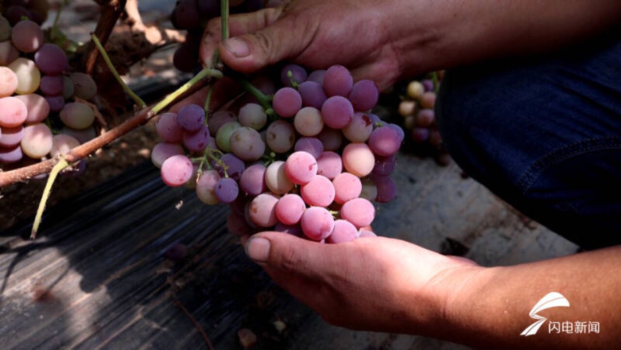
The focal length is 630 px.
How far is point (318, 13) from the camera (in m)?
0.524
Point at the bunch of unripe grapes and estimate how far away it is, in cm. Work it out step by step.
Pixel: (287, 156)
Edge pixels: (151, 156), (396, 156)
Apparent size = 396 - 151 = 245 px
Actual size ≈ 17.4 cm
Distance from the camera = focal length · actual size / apparent size = 630 · 17.4 / 245 = 44.7 cm
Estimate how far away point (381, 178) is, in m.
0.488
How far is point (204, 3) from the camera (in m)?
0.531
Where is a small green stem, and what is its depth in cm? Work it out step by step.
Pixel: (46, 194)
Edge pixels: (30, 238), (62, 156)
Apparent size = √((62 - 30)² + (238 - 156)²) = 88 px
Actual size ≈ 5.7 cm
Distance from the camera = focal length · actual size / apparent size = 630 · 5.7 / 88 = 40.8 cm
